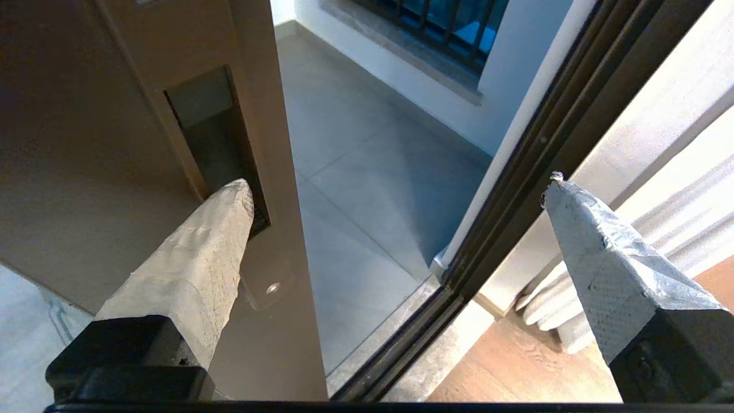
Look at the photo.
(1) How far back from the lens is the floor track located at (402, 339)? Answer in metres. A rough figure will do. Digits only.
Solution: 1.1
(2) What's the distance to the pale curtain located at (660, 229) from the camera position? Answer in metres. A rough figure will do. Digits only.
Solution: 0.7
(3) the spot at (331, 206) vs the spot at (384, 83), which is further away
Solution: spot at (384, 83)
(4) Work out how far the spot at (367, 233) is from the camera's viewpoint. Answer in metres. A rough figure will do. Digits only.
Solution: 1.3
